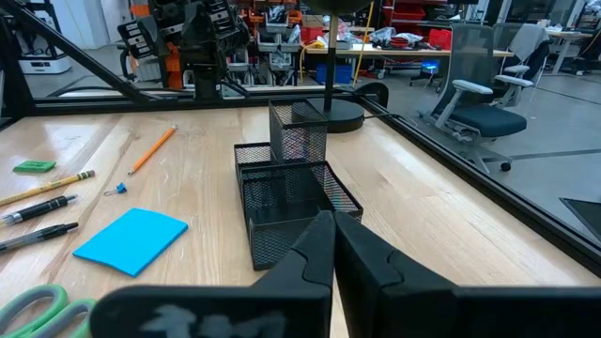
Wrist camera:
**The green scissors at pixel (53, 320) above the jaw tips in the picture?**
No

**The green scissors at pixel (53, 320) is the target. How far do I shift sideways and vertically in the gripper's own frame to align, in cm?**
19.0 cm left, 12.2 cm down

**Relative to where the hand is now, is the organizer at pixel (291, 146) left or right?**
Left

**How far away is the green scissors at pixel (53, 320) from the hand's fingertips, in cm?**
23.6 cm

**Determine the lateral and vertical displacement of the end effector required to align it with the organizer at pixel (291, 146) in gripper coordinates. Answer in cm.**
2.3 cm left, 4.2 cm down

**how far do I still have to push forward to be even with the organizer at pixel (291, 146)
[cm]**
24.3 cm

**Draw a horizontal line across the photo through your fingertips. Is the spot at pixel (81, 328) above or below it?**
Below

